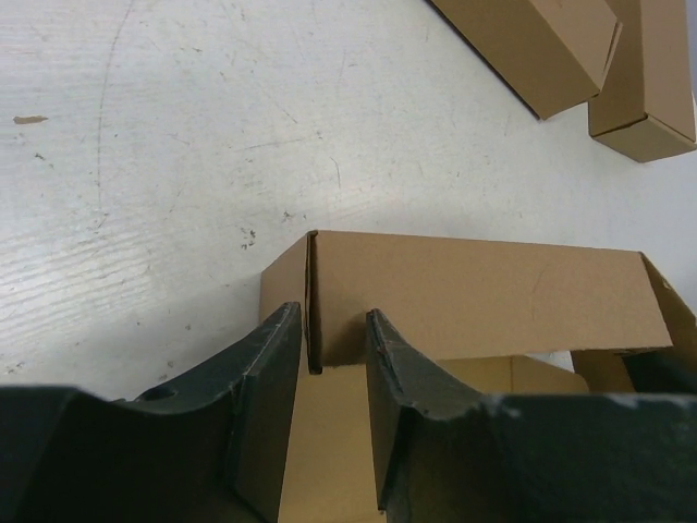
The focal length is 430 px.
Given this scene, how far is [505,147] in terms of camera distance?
34.9 centimetres

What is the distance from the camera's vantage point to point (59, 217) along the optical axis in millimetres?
191

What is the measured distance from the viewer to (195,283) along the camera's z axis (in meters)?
0.217

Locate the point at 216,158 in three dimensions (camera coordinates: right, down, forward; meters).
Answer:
(-0.070, -0.058, 0.230)

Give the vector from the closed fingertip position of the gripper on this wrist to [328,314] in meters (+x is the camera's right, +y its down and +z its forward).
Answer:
(-0.001, 0.000, 0.003)

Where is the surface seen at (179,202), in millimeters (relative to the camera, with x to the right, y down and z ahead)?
(-85, -33, 218)

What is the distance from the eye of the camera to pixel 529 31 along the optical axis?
31.2cm

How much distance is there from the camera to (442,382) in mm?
81

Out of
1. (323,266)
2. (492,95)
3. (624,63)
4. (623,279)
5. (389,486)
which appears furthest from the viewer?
(624,63)

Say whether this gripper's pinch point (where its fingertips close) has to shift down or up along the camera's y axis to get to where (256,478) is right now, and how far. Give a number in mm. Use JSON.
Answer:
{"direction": "down", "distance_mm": 26}

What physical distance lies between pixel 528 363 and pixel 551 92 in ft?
0.716

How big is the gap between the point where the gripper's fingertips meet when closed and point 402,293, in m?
0.031

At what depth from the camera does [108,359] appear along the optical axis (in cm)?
19.4

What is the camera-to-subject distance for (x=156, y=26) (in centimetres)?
22.1

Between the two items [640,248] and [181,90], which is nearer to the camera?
[181,90]

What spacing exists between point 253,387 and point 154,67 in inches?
7.99

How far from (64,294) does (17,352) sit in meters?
0.029

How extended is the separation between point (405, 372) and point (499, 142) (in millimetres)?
307

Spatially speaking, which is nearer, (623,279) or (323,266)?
(323,266)

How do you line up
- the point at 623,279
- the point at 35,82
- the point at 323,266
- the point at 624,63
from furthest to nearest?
the point at 624,63
the point at 623,279
the point at 35,82
the point at 323,266

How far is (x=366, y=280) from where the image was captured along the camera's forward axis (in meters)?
0.161

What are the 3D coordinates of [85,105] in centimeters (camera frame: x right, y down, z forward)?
(-12.4, -7.7, 20.1)

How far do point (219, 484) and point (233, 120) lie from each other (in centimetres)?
21.1

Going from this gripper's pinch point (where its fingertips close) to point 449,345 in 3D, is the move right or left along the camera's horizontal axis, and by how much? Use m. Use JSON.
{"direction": "right", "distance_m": 0.045}

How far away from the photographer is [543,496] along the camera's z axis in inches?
1.13

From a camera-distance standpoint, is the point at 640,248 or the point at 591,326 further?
the point at 640,248

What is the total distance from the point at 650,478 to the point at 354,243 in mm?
138
